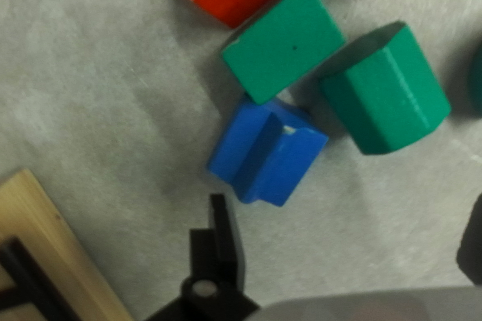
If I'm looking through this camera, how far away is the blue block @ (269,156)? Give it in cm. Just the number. 17.9
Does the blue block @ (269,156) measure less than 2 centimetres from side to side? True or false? false
